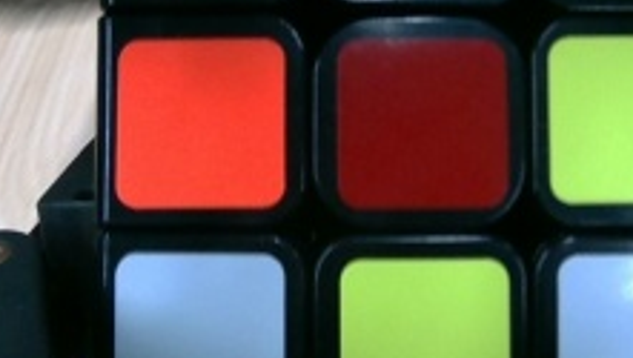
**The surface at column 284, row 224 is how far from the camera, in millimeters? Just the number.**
70

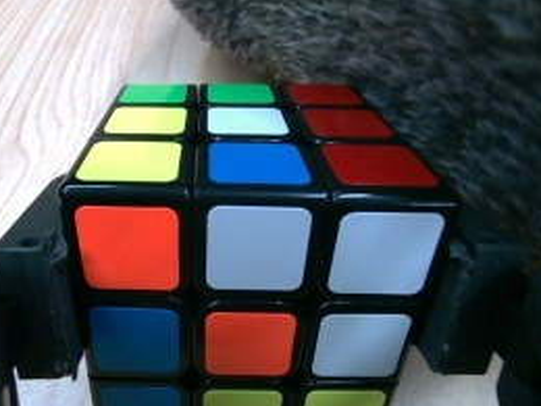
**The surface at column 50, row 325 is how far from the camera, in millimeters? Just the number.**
70

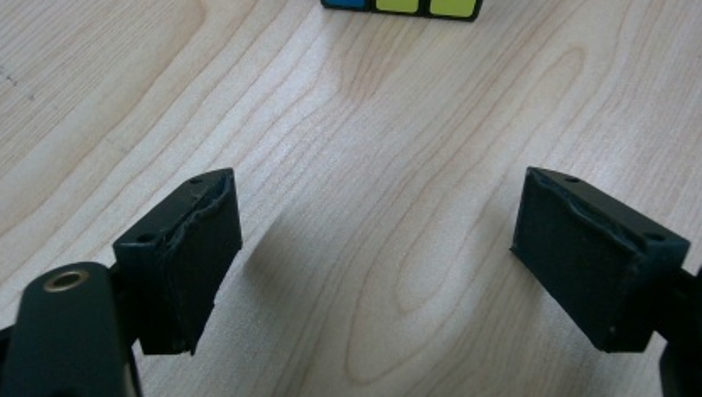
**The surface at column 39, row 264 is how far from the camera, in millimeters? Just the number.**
113

